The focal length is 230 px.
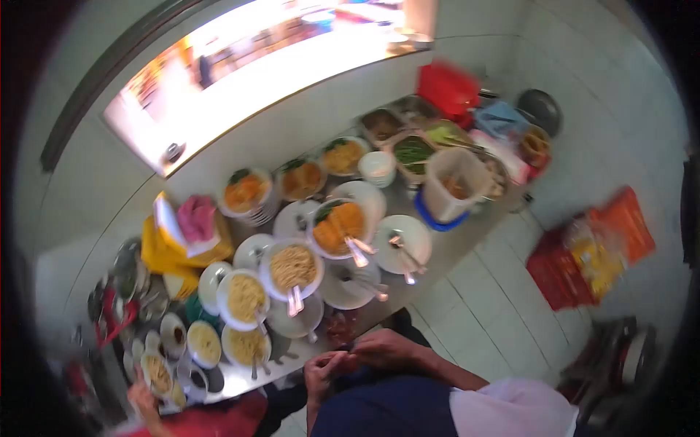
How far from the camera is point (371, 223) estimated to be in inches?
24.28

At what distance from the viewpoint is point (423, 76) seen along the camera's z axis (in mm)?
700

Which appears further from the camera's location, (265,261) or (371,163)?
(371,163)

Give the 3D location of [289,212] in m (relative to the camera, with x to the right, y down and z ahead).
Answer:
(-0.211, 0.002, 0.695)

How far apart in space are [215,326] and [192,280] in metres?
0.17

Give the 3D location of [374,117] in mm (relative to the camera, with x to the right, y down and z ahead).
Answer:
(73, -368, 820)

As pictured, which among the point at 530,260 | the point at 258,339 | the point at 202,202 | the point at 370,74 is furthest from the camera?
the point at 530,260

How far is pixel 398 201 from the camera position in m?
0.80

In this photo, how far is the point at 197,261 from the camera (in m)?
0.53

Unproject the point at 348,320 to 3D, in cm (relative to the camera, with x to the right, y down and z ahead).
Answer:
(-2.0, 29.8, 56.8)

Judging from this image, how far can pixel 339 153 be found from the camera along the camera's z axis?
764 mm

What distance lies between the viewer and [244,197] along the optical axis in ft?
1.95

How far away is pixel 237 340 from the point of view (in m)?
0.52

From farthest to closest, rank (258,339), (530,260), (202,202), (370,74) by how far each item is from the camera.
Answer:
1. (530,260)
2. (370,74)
3. (202,202)
4. (258,339)

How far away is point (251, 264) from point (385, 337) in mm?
476

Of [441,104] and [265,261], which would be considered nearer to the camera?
[265,261]

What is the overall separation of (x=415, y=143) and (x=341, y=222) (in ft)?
1.41

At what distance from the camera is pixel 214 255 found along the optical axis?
1.897 feet

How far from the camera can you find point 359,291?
1.932 feet

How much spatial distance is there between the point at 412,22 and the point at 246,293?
42.95 inches

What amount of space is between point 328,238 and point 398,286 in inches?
9.44

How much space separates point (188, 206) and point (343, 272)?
52.4 centimetres
